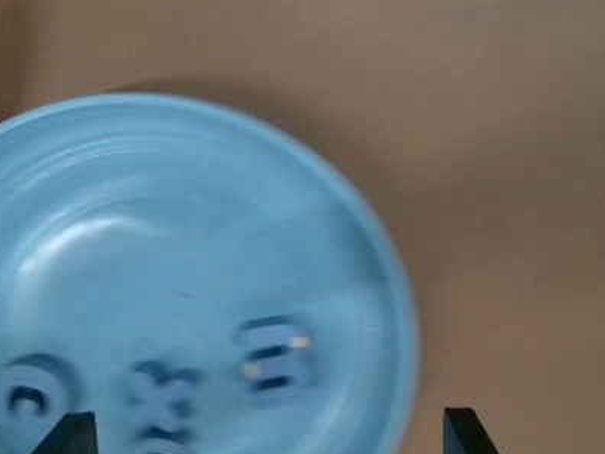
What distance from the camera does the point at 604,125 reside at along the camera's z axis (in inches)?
9.08

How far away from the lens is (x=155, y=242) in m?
0.229

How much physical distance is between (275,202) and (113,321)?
8.1 centimetres

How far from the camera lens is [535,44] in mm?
222

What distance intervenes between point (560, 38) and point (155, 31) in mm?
153

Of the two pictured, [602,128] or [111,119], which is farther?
[602,128]

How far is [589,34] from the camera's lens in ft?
0.727

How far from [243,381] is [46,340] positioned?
0.265 ft

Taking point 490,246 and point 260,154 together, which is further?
point 490,246

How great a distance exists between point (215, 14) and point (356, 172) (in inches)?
3.13

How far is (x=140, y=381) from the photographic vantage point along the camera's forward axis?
0.234 metres

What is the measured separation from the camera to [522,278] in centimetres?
24.5

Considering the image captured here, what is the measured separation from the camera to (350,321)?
238 mm

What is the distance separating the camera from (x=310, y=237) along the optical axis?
229mm

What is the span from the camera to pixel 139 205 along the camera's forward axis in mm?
224

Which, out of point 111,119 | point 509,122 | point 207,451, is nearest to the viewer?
point 111,119

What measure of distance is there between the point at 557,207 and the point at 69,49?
0.654 ft

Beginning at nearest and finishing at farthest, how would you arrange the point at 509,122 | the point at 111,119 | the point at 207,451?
the point at 111,119 < the point at 509,122 < the point at 207,451

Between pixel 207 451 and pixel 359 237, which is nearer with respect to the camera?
pixel 359 237

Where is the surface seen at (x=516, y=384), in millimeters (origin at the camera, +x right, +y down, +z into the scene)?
(93, 69, 257)

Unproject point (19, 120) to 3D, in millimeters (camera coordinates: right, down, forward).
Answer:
(-92, -35, 189)

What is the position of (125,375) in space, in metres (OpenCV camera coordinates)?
(-0.072, 0.061, 0.242)

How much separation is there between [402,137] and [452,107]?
0.023m
